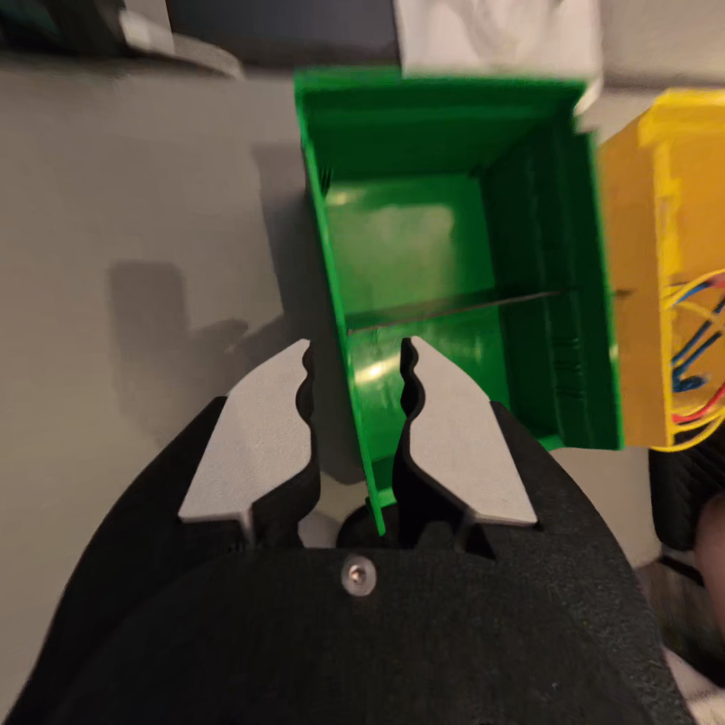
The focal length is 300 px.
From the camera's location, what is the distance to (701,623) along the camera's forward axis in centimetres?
150.0

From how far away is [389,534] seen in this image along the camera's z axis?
0.29m

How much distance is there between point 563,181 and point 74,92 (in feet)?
1.24

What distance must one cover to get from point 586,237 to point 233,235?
28.5 cm

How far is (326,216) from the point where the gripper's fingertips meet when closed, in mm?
184

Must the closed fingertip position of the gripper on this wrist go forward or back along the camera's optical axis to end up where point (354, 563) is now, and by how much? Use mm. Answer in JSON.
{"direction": "back", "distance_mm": 92}

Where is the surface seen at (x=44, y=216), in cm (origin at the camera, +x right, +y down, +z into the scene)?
(-23.8, -10.9, 22.7)

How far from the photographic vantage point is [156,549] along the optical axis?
0.06 m

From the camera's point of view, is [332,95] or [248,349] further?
[248,349]

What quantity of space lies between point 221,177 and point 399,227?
0.16 meters

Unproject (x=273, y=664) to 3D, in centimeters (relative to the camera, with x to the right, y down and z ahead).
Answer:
(-1.2, 4.0, 4.1)

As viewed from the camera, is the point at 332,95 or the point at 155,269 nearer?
the point at 332,95

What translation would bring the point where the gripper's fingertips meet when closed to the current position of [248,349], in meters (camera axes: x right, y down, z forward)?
(-0.099, -0.003, 0.124)

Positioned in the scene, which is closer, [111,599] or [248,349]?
[111,599]

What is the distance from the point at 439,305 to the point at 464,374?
0.22 meters

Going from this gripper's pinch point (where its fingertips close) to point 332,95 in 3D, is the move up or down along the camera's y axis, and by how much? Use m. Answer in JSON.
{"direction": "up", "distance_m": 0.148}

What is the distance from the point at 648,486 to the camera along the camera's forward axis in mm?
395

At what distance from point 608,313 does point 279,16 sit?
361mm

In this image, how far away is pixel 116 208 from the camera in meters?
0.24

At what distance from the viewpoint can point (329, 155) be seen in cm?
23.2

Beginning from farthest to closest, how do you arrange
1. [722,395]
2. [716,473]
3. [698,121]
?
1. [716,473]
2. [722,395]
3. [698,121]

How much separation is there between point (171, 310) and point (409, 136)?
0.23m

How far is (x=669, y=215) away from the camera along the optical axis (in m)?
0.38

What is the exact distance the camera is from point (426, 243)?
0.30 metres

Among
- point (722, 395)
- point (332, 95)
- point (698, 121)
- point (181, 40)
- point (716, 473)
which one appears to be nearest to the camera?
point (332, 95)

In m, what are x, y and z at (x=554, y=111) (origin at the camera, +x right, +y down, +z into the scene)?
(0.148, -0.194, 0.235)

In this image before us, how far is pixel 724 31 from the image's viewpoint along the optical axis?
0.38 m
